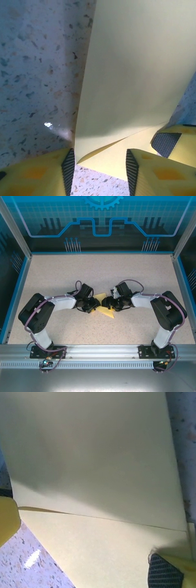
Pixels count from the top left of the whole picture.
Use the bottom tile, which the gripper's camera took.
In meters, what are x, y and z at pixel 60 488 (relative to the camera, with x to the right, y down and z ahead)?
(-0.017, -0.001, 0.118)

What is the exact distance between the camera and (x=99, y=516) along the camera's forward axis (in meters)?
0.108

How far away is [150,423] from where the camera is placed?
0.083m

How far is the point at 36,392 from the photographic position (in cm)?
10.8

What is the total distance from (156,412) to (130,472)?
2.3cm

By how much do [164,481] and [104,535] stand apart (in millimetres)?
37

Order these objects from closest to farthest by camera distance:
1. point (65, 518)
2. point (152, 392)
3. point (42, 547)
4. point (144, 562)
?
point (152, 392), point (144, 562), point (65, 518), point (42, 547)

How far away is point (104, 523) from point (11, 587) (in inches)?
4.78

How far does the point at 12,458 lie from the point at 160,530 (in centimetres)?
8.7

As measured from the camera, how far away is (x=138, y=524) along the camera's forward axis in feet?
0.321

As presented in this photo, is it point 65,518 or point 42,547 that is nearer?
point 65,518

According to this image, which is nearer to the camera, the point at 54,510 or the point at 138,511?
the point at 138,511

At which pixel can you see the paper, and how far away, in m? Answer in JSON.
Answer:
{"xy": [80, 425], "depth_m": 0.099}

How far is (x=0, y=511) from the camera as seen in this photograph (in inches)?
4.01

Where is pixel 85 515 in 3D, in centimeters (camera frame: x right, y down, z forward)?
(-0.5, 1.1, 11.3)

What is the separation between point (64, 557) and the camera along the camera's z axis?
0.134 meters

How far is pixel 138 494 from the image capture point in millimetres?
94

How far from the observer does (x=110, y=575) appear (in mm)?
114
